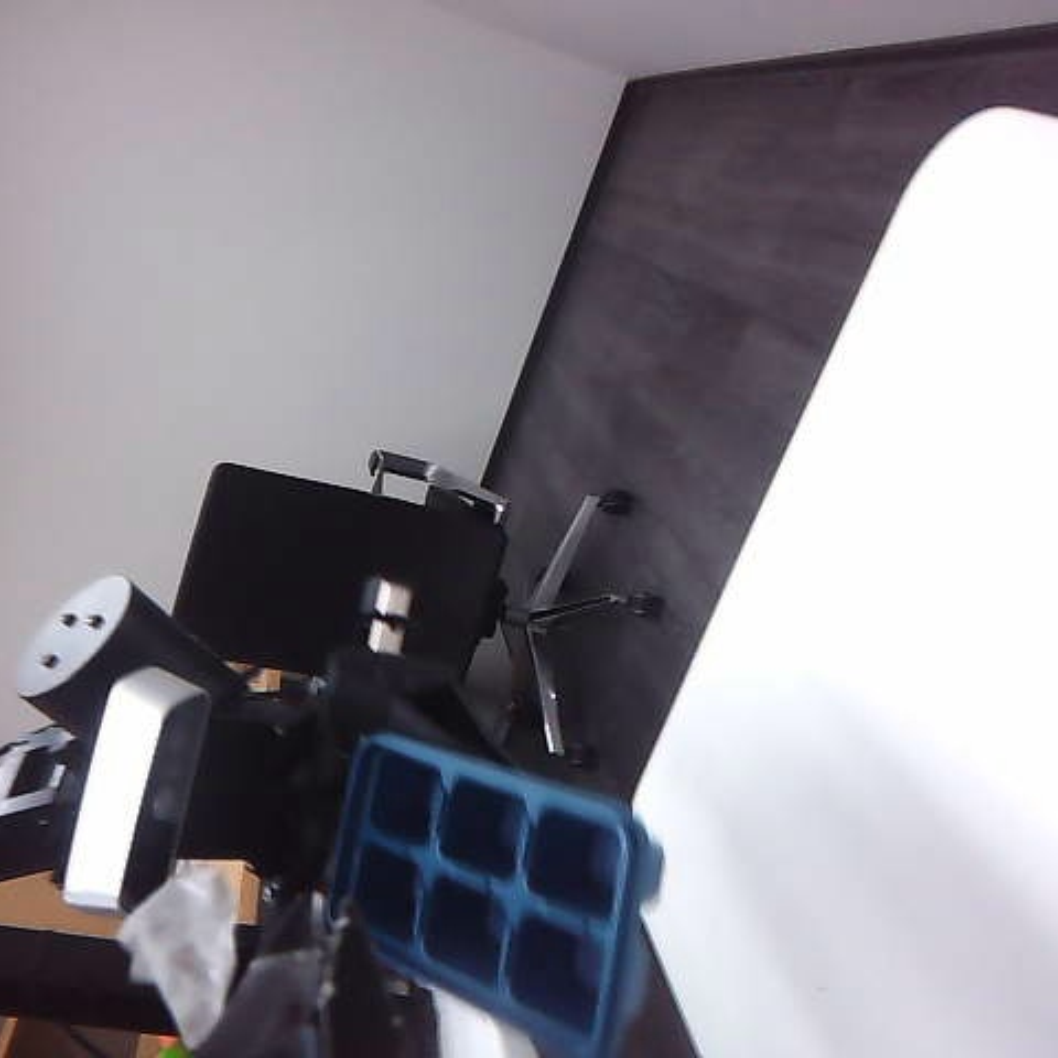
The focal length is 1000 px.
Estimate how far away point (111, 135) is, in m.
3.194
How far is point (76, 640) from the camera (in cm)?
38.9
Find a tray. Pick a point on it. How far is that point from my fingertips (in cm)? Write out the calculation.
Where the fingertips would meet: pixel (324, 916), depth ~ 9.6 cm
Tray: pixel (494, 884), depth ~ 29.3 cm
Ahead = object depth - fingertip depth = 29.3 - 9.6 = 19.7 cm
Right of the fingertips ~ 3.1 cm
Down from the fingertips ~ 6.7 cm
Straight-line distance = sqrt(ahead**2 + right**2 + down**2) = sqrt(19.7**2 + 3.1**2 + 6.7**2) = 21.0 cm
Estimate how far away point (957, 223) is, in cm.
48.1
